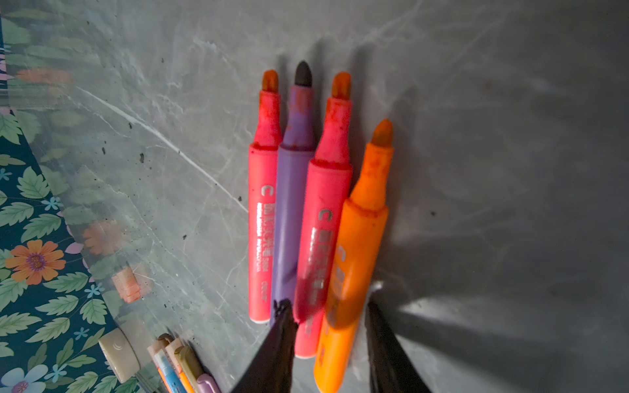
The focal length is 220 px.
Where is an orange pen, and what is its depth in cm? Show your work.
Position in the image: (365, 210)
Edges: (335, 252), (376, 260)
Size in pixels = √((376 − 335)² + (260 − 252)²) = 42 px
True size ≈ 1.4 cm
Distance from the camera = focal length × true size / size in pixels = 220 × 1.4 / 42 = 7.3 cm
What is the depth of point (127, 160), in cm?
19.5
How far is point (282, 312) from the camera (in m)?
0.090
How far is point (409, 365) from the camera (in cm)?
6.1
